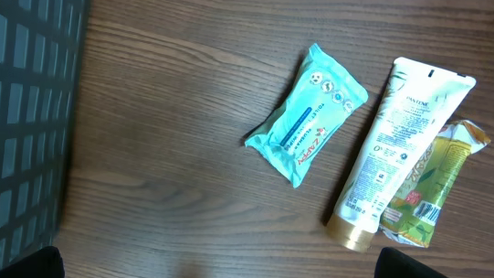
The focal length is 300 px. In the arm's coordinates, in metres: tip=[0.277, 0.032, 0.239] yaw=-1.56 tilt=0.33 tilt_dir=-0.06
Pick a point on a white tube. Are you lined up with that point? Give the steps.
White tube: at (426, 90)
Where the gripper would land: (208, 160)
Offset right in the picture ≈ 0.229 m
Offset up in the picture ≈ 0.080 m
Picture right, in the arm's axes = (cos(yaw), sin(yaw)) = (cos(-1.56), sin(-1.56)) = (0.011, -1.000)
Picture up, in the arm's axes = (-sin(yaw), cos(yaw)) = (1.000, 0.011)
Move = offset right · picture right + offset up · picture up = 0.229 · (0.011, -1.000) + 0.080 · (1.000, 0.011) = (0.083, -0.228) m
New position = tip + move = (0.277, 0.032) + (0.083, -0.228) = (0.360, -0.196) m
Length of the move = √(0.083² + (-0.228)²) = 0.243 m
Lined up (within 0.02 m)? 0.243 ≥ 0.02, so no
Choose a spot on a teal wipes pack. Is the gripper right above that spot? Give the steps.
Teal wipes pack: at (327, 95)
Where the gripper would land: (208, 160)
Offset right in the picture ≈ 0.122 m
Offset up in the picture ≈ 0.073 m
Picture right, in the arm's axes = (cos(yaw), sin(yaw)) = (cos(-1.56), sin(-1.56)) = (0.011, -1.000)
Picture up, in the arm's axes = (-sin(yaw), cos(yaw)) = (1.000, 0.011)
Move = offset right · picture right + offset up · picture up = 0.122 · (0.011, -1.000) + 0.073 · (1.000, 0.011) = (0.074, -0.121) m
New position = tip + move = (0.277, 0.032) + (0.074, -0.121) = (0.351, -0.089) m
Length of the move = √(0.074² + (-0.121)²) = 0.142 m
Lined up (within 0.02 m)? 0.142 ≥ 0.02, so no
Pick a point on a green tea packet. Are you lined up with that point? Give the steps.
Green tea packet: at (410, 216)
Where the gripper would land: (208, 160)
Offset right in the picture ≈ 0.208 m
Offset up in the picture ≈ -0.049 m
Picture right, in the arm's axes = (cos(yaw), sin(yaw)) = (cos(-1.56), sin(-1.56)) = (0.011, -1.000)
Picture up, in the arm's axes = (-sin(yaw), cos(yaw)) = (1.000, 0.011)
Move = offset right · picture right + offset up · picture up = 0.208 · (0.011, -1.000) + (-0.049) · (1.000, 0.011) = (-0.047, -0.209) m
New position = tip + move = (0.277, 0.032) + (-0.047, -0.209) = (0.230, -0.177) m
Length of the move = √((-0.047)² + (-0.209)²) = 0.214 m
Lined up (within 0.02 m)? 0.214 ≥ 0.02, so no
